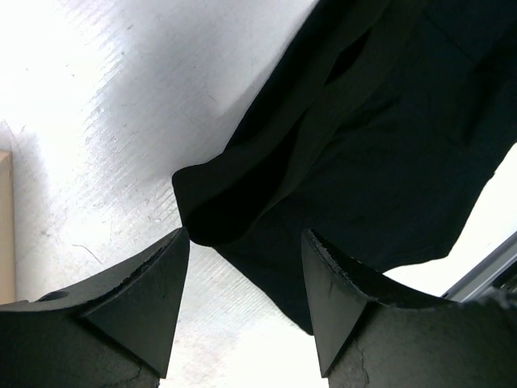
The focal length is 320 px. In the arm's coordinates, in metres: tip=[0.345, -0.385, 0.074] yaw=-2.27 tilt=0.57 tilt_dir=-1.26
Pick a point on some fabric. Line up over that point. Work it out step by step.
Fabric: pixel (390, 190)
Going straight down, the gripper lands at: (223, 196)
Error right in the image: about 0.127 m
Error up in the image: about -0.013 m
Image right, in the arm's axes = (cos(yaw), sin(yaw)) = (cos(-2.27), sin(-2.27)) = (-0.644, -0.765)
Image up, in the arm's axes = (-sin(yaw), cos(yaw)) = (0.765, -0.644)
Move = error right * image right + error up * image up = 0.127 * (-0.644, -0.765) + (-0.013) * (0.765, -0.644) = (-0.092, -0.089) m
New position = tip + move = (0.345, -0.385) + (-0.092, -0.089) = (0.253, -0.474) m
Length of the move = sqrt((-0.092)^2 + (-0.089)^2) = 0.128 m
Lined up before moving (within 0.02 m)? 0.128 >= 0.02, so no
